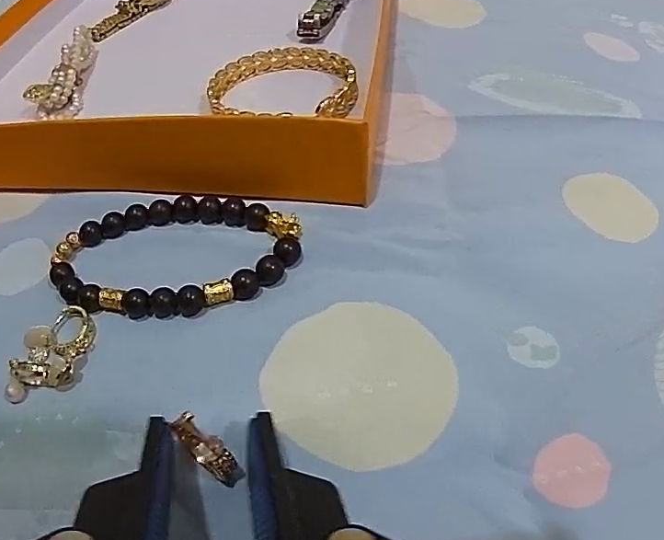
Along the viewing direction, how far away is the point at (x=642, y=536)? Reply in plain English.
In camera coordinates, the point at (x=642, y=536) has a depth of 108 millimeters.
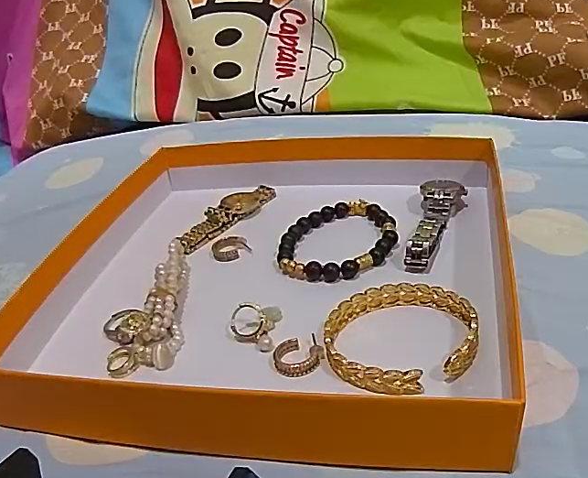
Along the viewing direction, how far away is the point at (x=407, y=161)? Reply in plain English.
In camera coordinates, the point at (x=407, y=161) has a depth of 322 millimeters.
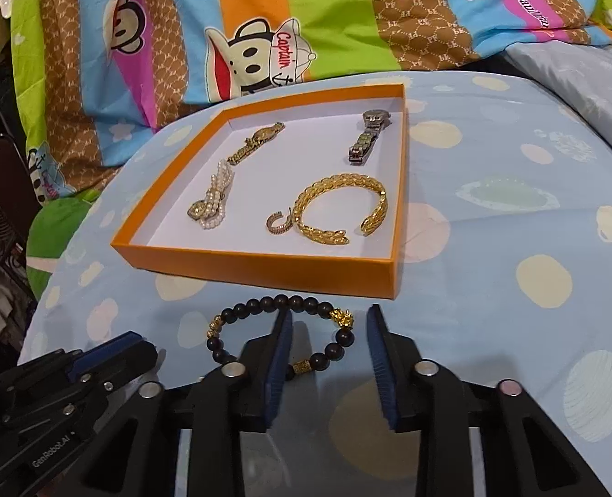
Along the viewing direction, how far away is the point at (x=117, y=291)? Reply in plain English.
In camera coordinates, the point at (x=117, y=291) has a depth of 201 millimeters.
